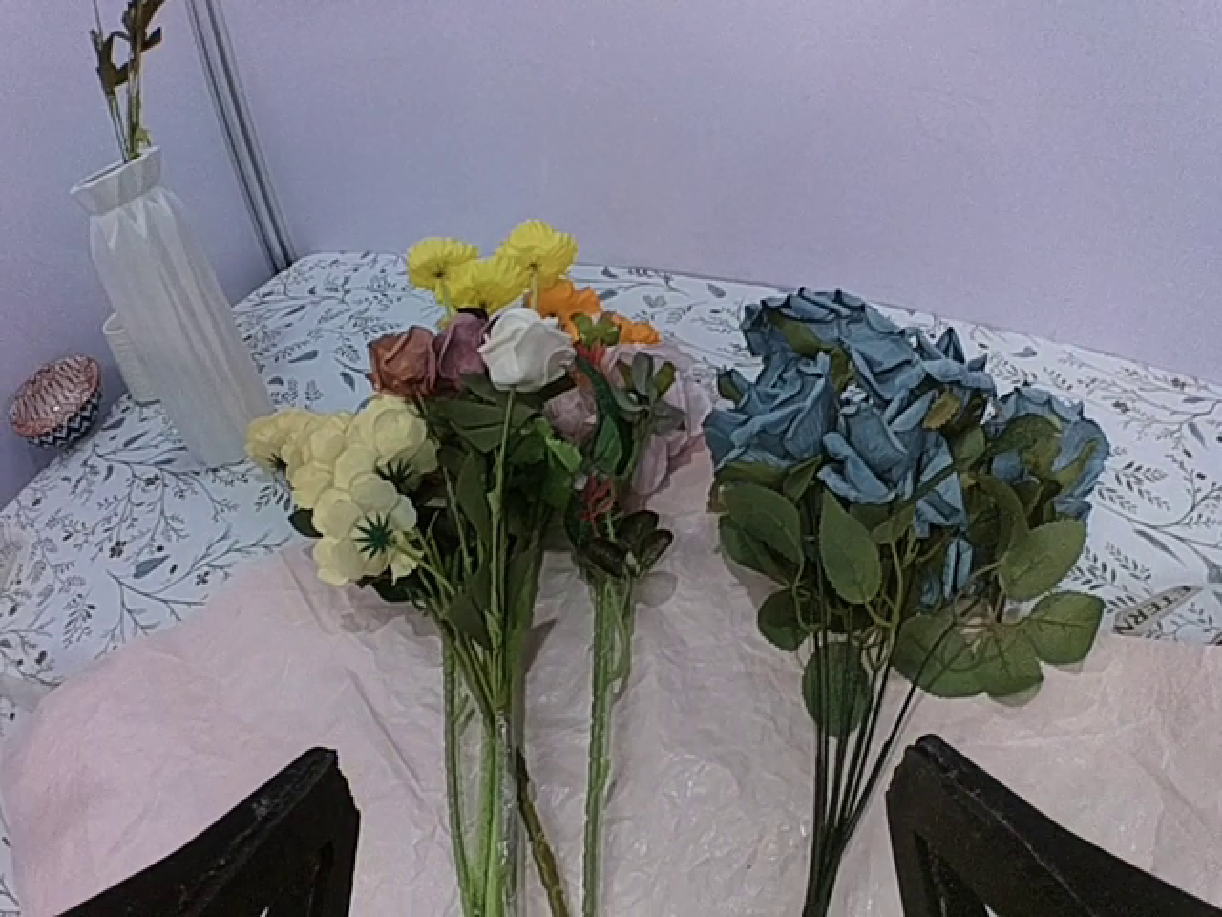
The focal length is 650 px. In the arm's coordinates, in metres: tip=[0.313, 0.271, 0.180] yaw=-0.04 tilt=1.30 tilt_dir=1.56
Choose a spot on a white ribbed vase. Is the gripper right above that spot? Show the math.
White ribbed vase: at (155, 268)
Going straight down, the gripper lands: below the picture
Error right in the picture ≈ -0.299 m
Error up in the picture ≈ 0.302 m
Picture right, in the arm's axes = (cos(yaw), sin(yaw)) = (cos(-0.04), sin(-0.04)) = (0.999, -0.040)
Picture up, in the arm's axes = (-sin(yaw), cos(yaw)) = (0.040, 0.999)
Move = error right · picture right + error up · picture up = -0.299 · (0.999, -0.040) + 0.302 · (0.040, 0.999) = (-0.287, 0.314) m
Goal = tip + move = (0.313, 0.271) + (-0.287, 0.314) = (0.026, 0.585) m
Length of the move = √((-0.287)² + 0.314²) = 0.425 m
Lined up (within 0.02 m)? 0.425 ≥ 0.02, so no
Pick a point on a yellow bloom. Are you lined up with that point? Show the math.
Yellow bloom: at (434, 258)
Going straight down, the gripper lands: below the picture
Error right in the picture ≈ -0.129 m
Error up in the picture ≈ 0.367 m
Picture right, in the arm's axes = (cos(yaw), sin(yaw)) = (cos(-0.04), sin(-0.04)) = (0.999, -0.040)
Picture up, in the arm's axes = (-sin(yaw), cos(yaw)) = (0.040, 0.999)
Move = error right · picture right + error up · picture up = -0.129 · (0.999, -0.040) + 0.367 · (0.040, 0.999) = (-0.114, 0.372) m
Goal = tip + move = (0.313, 0.271) + (-0.114, 0.372) = (0.199, 0.643) m
Length of the move = √((-0.114)² + 0.372²) = 0.389 m
Lined up (within 0.02 m)? 0.389 ≥ 0.02, so no
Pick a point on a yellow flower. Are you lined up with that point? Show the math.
Yellow flower: at (545, 249)
Going straight down, the gripper lands: below the picture
Error right in the picture ≈ -0.062 m
Error up in the picture ≈ 0.433 m
Picture right, in the arm's axes = (cos(yaw), sin(yaw)) = (cos(-0.04), sin(-0.04)) = (0.999, -0.040)
Picture up, in the arm's axes = (-sin(yaw), cos(yaw)) = (0.040, 0.999)
Move = error right · picture right + error up · picture up = -0.062 · (0.999, -0.040) + 0.433 · (0.040, 0.999) = (-0.045, 0.435) m
Goal = tip + move = (0.313, 0.271) + (-0.045, 0.435) = (0.268, 0.706) m
Length of the move = √((-0.045)² + 0.435²) = 0.437 m
Lined up (within 0.02 m)? 0.437 ≥ 0.02, so no
